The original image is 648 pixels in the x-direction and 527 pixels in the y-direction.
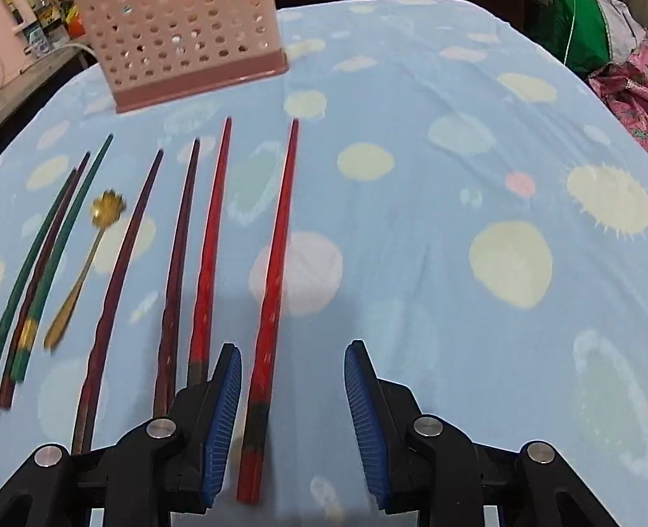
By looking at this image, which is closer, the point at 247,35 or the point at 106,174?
the point at 106,174

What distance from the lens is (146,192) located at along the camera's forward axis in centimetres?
24.1

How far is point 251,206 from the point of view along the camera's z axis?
0.217 m

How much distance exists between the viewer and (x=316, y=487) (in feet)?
0.400

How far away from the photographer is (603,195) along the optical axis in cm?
18.8

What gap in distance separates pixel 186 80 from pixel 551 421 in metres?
0.382

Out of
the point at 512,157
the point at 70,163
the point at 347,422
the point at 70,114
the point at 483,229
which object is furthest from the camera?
the point at 70,114

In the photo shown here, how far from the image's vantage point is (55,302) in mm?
192

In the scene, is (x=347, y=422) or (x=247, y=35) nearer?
(x=347, y=422)

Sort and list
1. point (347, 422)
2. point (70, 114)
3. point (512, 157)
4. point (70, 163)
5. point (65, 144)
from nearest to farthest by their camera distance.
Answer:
point (347, 422) → point (512, 157) → point (70, 163) → point (65, 144) → point (70, 114)

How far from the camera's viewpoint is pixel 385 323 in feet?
0.528

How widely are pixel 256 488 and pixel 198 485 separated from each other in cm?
7.3

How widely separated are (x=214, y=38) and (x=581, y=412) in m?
0.379

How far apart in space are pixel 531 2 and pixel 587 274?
0.877 m

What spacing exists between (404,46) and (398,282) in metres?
0.290

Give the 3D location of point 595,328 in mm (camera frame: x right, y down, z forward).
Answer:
(126, 29, 142)

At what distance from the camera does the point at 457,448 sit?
0.071 metres

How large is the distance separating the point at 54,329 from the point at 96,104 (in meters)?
0.322

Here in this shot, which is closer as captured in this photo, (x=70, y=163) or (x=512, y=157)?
(x=512, y=157)

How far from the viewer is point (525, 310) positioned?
0.154m

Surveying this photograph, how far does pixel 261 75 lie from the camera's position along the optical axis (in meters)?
0.332

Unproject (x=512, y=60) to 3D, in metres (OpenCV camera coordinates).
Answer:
(0.191, -0.198, 0.308)

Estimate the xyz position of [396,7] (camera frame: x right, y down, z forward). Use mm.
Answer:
(111, -362, 453)
